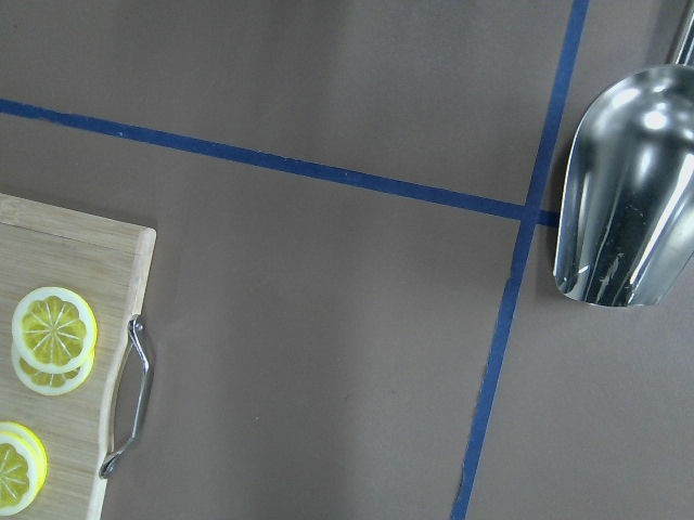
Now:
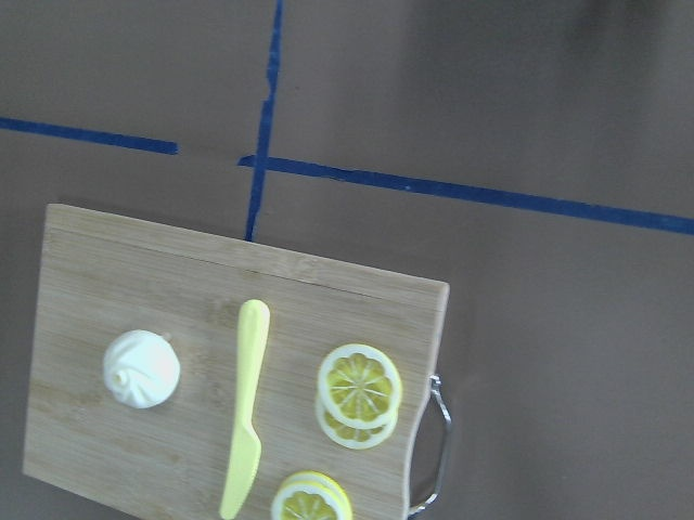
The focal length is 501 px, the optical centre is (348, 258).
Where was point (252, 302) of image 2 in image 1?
out of view
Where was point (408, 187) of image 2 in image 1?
[122, 134]
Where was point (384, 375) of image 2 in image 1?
[78, 318]
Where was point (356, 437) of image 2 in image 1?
[50, 382]
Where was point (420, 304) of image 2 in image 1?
[119, 248]
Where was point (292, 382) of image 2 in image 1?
out of view
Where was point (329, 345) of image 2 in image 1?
[28, 288]
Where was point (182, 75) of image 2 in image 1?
out of view
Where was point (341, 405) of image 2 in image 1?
[34, 350]
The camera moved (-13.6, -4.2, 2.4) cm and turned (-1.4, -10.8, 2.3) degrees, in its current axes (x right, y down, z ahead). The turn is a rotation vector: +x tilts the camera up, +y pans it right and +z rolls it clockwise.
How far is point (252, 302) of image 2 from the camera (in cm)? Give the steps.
Match in image 1: out of view, so can't triangulate
Depth by eye ~ 36.2 cm
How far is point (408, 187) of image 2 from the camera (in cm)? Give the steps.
Match in image 1: (122, 134)
Lens distortion: small
With the camera's turn undone = (122, 134) rotated by (1.4, 10.8, -2.3) degrees = (222, 136)
Shift in x = 222 - 408 = -186 px
Pixels from centre = 222 - 348 = -126 px
Depth = (focal length * move right - pixels from centre * move ahead) / shift = (501 * (-13.6) - (-126) * 2.4) / (-186) = (-6813.6 - (-302.4)) / (-186) = -6511.2 / (-186) = 35.0 cm
